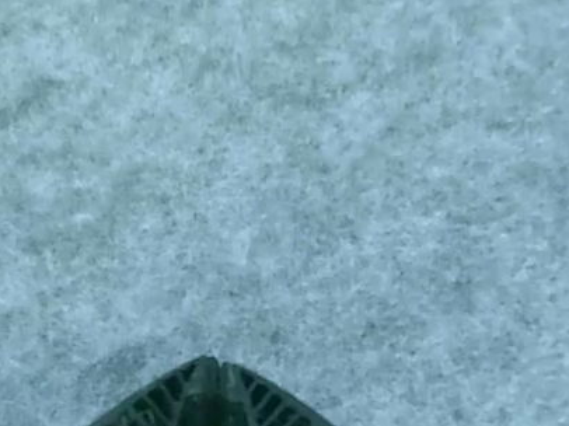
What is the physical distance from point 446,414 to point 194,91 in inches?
3.64

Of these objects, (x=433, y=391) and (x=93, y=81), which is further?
(x=93, y=81)

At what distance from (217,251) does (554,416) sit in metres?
0.079

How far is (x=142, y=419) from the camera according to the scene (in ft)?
0.337

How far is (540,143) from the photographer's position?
0.143m

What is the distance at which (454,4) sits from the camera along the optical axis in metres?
0.153

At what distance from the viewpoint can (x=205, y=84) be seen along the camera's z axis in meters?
0.153

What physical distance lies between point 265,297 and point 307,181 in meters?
0.028

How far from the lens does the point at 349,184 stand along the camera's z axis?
145 millimetres

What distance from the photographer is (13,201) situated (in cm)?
14.9

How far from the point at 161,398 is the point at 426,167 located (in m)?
0.077

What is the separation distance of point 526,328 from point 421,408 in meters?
0.028

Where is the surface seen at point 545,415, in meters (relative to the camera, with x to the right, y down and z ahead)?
(0.053, 0.041, 0.129)

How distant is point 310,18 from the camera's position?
0.508 feet

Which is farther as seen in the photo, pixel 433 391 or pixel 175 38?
pixel 175 38

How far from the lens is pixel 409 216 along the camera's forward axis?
5.58 inches

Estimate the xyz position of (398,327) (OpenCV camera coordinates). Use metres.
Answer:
(0.025, 0.025, 0.136)

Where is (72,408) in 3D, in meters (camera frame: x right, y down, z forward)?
(-0.047, 0.043, 0.136)

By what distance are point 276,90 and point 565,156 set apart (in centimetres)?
6.6

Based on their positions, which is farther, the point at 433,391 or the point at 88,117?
the point at 88,117

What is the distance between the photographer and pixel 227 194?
14.6cm
